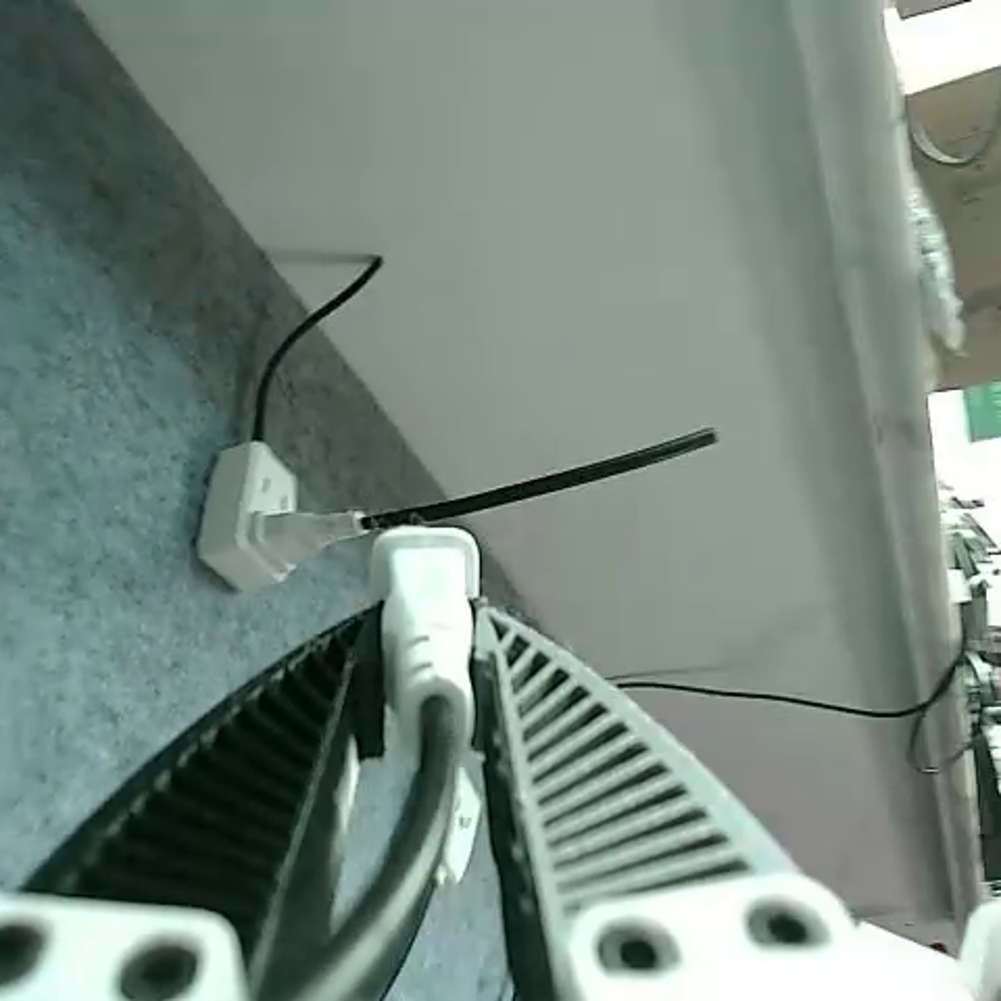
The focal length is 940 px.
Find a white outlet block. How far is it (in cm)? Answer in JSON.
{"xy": [249, 484], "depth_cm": 33.9}
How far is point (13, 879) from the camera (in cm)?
23.0
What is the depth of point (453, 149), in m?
0.390
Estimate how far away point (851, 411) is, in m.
0.486
